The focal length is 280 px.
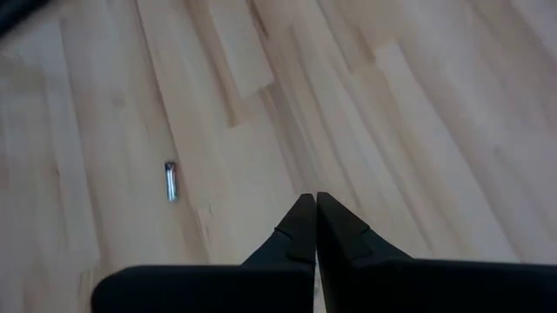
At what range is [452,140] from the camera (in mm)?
236

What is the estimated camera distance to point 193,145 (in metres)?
0.315

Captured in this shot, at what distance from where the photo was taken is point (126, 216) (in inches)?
13.01

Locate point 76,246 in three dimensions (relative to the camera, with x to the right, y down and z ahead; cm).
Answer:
(-25.4, 11.0, 34.8)

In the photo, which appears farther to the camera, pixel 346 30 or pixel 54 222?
pixel 54 222

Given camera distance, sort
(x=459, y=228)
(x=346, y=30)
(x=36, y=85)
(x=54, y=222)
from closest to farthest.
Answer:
(x=459, y=228)
(x=346, y=30)
(x=54, y=222)
(x=36, y=85)

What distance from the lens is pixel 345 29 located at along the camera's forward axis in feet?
0.917

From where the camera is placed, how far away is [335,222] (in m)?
0.080

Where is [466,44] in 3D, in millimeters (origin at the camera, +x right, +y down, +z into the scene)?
(161, -98, 243)

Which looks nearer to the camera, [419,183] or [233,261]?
[419,183]

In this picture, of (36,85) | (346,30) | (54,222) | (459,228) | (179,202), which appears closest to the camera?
(459,228)

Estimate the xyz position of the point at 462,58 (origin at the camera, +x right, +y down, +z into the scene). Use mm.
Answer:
(157, -85, 243)

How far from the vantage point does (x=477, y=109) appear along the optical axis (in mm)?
234

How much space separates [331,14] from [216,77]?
139mm

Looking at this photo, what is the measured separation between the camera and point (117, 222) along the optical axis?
0.334 metres

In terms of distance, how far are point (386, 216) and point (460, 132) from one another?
9.3 cm

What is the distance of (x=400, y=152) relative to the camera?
0.811 feet

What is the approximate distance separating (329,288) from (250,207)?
0.208 meters

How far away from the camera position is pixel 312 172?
26.9 centimetres

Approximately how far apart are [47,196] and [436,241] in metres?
0.464

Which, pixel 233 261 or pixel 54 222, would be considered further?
pixel 54 222

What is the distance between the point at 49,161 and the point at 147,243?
8.04 inches

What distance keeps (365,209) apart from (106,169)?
0.310 meters
